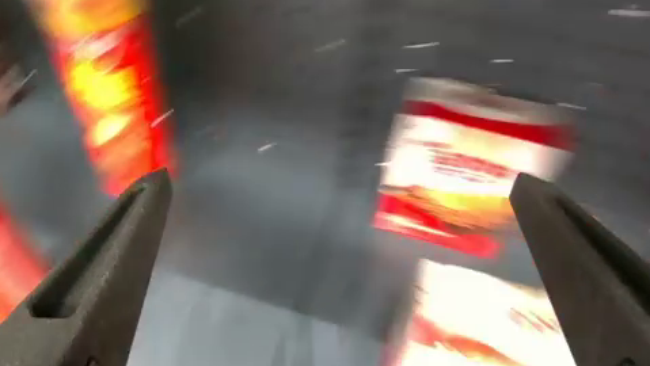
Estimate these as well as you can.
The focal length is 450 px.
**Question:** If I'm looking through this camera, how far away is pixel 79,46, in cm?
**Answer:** I'd say 32.3 centimetres.

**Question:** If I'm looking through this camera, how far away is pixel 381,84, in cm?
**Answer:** I'd say 40.0 centimetres.

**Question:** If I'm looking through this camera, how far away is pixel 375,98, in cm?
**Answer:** I'd say 41.2 centimetres.

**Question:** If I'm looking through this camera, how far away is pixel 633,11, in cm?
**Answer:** I'd say 31.9 centimetres.

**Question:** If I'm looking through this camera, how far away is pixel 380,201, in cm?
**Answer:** I'd say 44.8 centimetres.

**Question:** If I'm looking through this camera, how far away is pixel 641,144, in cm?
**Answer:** I'd say 39.2 centimetres.

